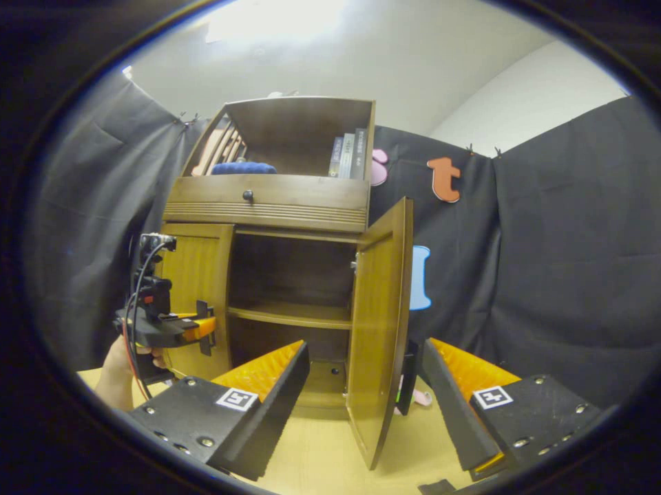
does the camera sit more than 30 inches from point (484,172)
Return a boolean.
True
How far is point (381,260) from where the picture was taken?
Close to 30.1 centimeters.
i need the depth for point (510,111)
The camera is 87.6 centimeters from point (510,111).
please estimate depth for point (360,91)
170.1 centimeters or so.
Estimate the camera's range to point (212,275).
The depth is 47.8 centimeters.
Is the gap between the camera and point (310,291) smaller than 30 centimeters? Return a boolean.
False
